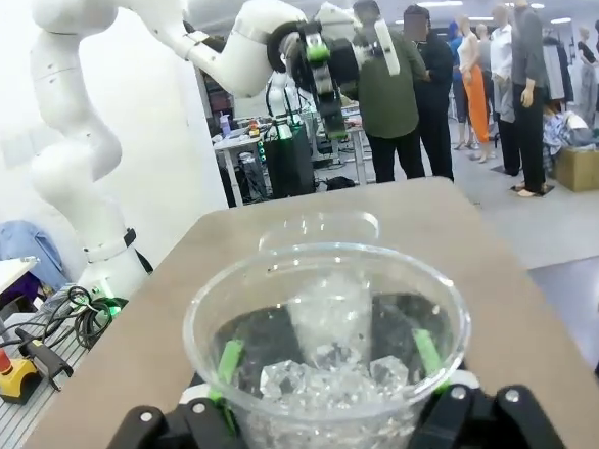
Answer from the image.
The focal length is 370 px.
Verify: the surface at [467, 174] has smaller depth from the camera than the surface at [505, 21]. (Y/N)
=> N.
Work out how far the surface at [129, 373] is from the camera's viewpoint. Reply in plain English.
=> Estimated at 0.38m.
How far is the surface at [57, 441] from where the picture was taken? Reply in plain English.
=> About 0.28m from the camera.
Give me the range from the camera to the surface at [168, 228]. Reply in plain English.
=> Depth: 1.91m.
